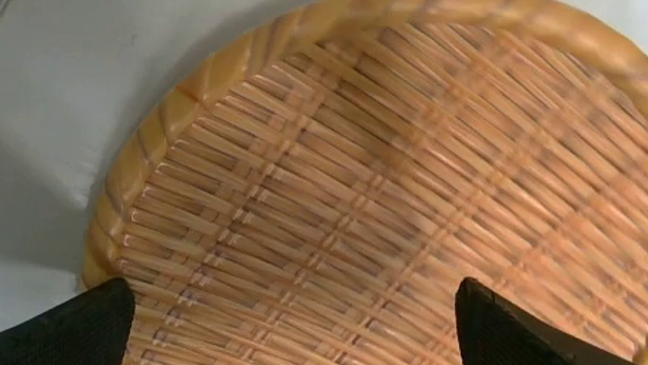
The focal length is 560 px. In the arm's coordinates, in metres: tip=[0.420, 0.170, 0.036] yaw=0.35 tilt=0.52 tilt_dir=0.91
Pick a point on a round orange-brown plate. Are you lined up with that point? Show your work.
Round orange-brown plate: pixel (426, 161)
Spot straight below the gripper: (272, 260)
Offset right in the picture ≈ 0.046 m
Offset up in the picture ≈ 0.023 m
Picture right, in the arm's axes = (cos(yaw), sin(yaw)) = (cos(0.35), sin(0.35)) = (0.939, 0.343)
Picture up, in the arm's axes = (-sin(yaw), cos(yaw)) = (-0.343, 0.939)
Move = offset right × picture right + offset up × picture up = 0.046 × (0.939, 0.343) + 0.023 × (-0.343, 0.939) = (0.035, 0.037) m
New position = tip + move = (0.420, 0.170) + (0.035, 0.037) = (0.455, 0.207) m
Length of the move = √(0.035² + 0.037²) = 0.051 m
Lined up (within 0.02 m)? 0.051 ≥ 0.02, so no
